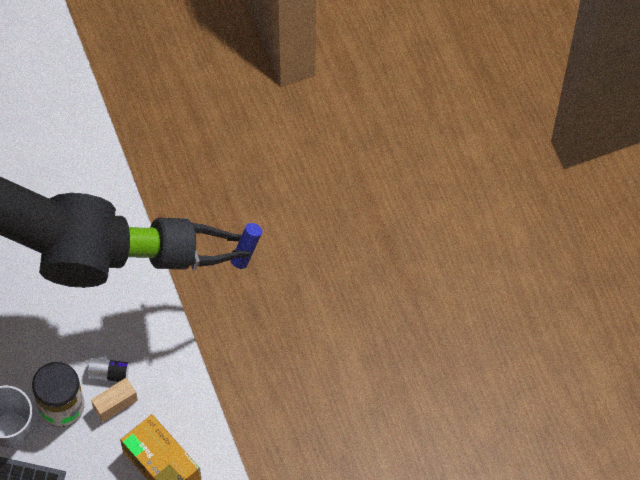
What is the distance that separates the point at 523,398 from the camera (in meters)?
5.134

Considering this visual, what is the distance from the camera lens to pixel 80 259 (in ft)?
12.708

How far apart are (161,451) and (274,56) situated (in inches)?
57.58

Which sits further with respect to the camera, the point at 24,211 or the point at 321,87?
the point at 321,87

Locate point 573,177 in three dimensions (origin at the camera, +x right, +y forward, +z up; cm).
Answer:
(51.8, 531.4, 12.8)

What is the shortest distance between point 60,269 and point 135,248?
12.5 centimetres

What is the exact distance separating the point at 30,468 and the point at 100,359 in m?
0.207

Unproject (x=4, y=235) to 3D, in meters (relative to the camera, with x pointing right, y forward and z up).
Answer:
(-0.471, 3.882, 0.007)

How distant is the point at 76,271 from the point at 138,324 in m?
0.322

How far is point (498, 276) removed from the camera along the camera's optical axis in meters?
5.231

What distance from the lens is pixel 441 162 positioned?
5.325 metres

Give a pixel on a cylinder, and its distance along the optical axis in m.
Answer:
[247, 244], 4.029 m

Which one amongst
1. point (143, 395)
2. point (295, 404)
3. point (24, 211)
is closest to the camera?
point (24, 211)

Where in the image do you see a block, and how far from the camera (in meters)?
(114, 399), 4.111 meters

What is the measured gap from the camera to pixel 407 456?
5088 mm

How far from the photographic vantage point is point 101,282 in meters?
3.937

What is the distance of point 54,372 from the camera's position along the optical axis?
4.056m

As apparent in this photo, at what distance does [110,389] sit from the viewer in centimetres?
411.7
